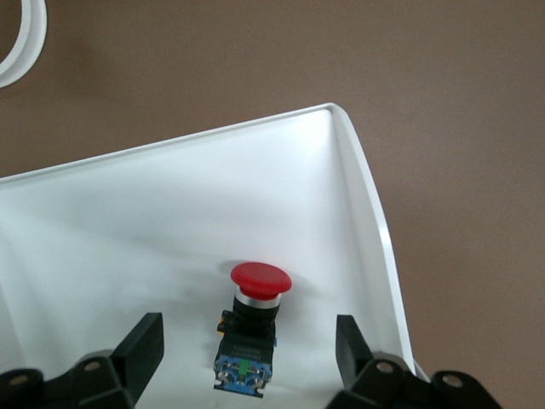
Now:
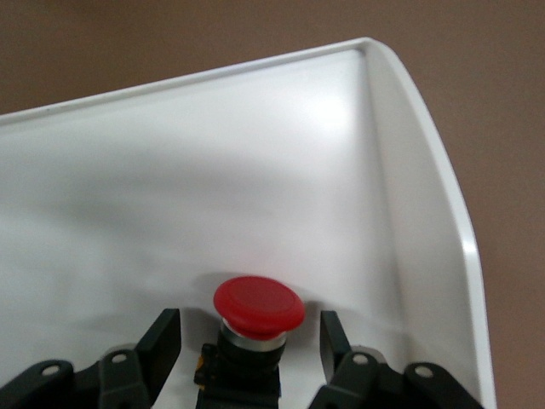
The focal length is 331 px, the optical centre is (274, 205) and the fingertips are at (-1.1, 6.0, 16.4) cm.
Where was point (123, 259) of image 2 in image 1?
[168, 252]
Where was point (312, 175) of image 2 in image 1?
[298, 197]
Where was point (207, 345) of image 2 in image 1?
[225, 311]
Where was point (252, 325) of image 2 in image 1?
[256, 290]
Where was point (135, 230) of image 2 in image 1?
[174, 235]
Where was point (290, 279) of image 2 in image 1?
[283, 265]
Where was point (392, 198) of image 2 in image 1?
[353, 211]
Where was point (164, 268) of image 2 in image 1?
[196, 258]
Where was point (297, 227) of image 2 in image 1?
[288, 232]
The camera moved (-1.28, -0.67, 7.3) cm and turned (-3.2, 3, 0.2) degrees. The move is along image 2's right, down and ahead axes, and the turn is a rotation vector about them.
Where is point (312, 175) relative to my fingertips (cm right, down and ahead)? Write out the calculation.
Match in image 1: (298, 197)
Lens distortion: small
Without the rotation = (298, 197) rotated by (3.2, -3, -0.2) degrees = (281, 178)
Parallax in x = 281 - 312 = -31 px
Pixels from centre = 281 - 274 = 7 px
Depth = (focal length * move right - pixels from centre * move ahead) / parallax = (331 * (-1.28) - 7 * 7.3) / (-31) = (-423.68 - 51.1) / (-31) = -474.78 / (-31) = 15.3 cm
Right of the camera = (x - centre x) * depth / focal length = (312 - 274) * 15.3 / 331 = 1.8 cm
Down from the camera = (y - centre y) * depth / focal length = (175 - 205) * 15.3 / 331 = -1.4 cm
From the fingertips = (right, down, depth) - fingertips = (1.8, -1.4, 15.3) - (-1.1, 6.0, 16.4) = (2.9, -7.4, -1.1) cm
If I closed now, would that point be between the fingertips? no
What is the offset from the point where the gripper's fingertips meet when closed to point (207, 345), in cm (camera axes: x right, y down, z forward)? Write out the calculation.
Match in image 1: (225, 311)
Lens distortion: small
Without the rotation = (225, 311) rotated by (3.2, -3, -0.2) degrees = (208, 292)
Parallax in y = 292 - 345 = -53 px
Pixels from centre = 292 - 205 = 87 px
Depth = (focal length * move down - pixels from centre * move ahead) / parallax = (331 * (-0.67) - 87 * 7.3) / (-53) = (-221.77 - 635.1) / (-53) = -856.87 / (-53) = 16.2 cm
Right of the camera = (x - centre x) * depth / focal length = (207 - 274) * 16.2 / 331 = -3.3 cm
Down from the camera = (y - centre y) * depth / focal length = (345 - 205) * 16.2 / 331 = 6.9 cm
From the fingertips = (right, down, depth) - fingertips = (-3.3, 6.9, 16.2) - (-1.1, 6.0, 16.4) = (-2.2, 0.9, -0.2) cm
If I closed now, would that point be between the fingertips? maybe
